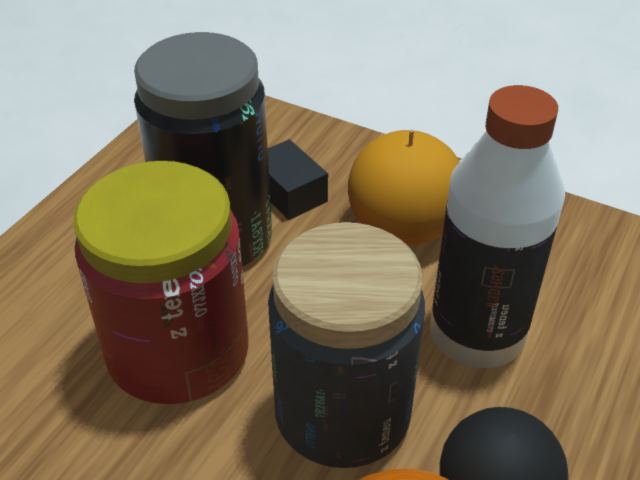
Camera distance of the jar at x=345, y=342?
346mm
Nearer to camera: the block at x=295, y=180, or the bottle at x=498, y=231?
the bottle
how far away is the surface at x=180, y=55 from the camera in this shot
445mm
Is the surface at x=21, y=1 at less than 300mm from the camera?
nope
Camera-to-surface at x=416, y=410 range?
439mm
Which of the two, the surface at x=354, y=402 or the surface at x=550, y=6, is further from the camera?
the surface at x=550, y=6
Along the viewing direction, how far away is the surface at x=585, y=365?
460mm
